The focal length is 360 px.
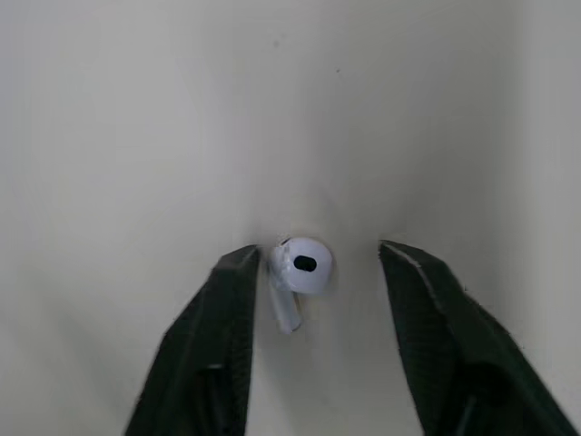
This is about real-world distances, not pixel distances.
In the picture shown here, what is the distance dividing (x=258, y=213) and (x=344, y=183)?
25 mm

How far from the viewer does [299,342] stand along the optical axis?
112 millimetres

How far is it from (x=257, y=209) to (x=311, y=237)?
17 mm

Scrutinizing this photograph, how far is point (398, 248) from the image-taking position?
85 mm

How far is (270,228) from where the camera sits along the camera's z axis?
101mm

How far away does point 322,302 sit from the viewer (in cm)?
10.7

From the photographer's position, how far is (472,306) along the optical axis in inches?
2.63

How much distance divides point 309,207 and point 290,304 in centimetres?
3.0

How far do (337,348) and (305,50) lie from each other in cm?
8.6

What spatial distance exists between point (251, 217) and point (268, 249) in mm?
11

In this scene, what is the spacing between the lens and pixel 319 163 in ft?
0.31

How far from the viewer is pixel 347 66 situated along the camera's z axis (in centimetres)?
8.3

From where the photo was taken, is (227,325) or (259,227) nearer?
(227,325)

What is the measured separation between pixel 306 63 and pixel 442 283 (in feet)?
0.19

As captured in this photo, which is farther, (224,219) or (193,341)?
(224,219)

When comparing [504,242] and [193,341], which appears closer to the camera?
[193,341]

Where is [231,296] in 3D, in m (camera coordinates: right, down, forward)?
(-0.012, 0.015, 0.072)

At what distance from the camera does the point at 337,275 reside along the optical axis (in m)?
0.10

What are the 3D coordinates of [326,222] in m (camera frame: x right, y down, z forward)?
(0.009, 0.001, 0.099)

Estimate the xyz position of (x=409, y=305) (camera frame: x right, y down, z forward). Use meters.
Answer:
(0.026, 0.019, 0.079)

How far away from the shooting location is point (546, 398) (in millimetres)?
60
